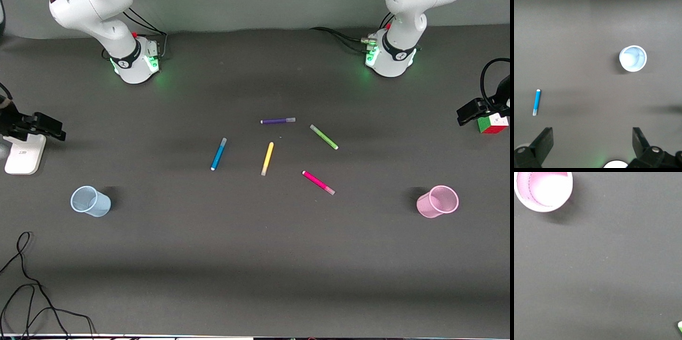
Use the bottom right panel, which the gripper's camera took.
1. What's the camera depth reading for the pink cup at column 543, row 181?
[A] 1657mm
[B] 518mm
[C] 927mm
B
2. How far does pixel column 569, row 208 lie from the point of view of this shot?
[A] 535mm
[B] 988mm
A
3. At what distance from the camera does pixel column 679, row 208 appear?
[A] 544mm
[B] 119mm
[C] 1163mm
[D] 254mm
A
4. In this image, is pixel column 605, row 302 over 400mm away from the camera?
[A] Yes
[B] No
A
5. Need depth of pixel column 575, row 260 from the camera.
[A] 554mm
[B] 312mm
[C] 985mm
A
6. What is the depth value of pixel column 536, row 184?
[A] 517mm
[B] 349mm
A
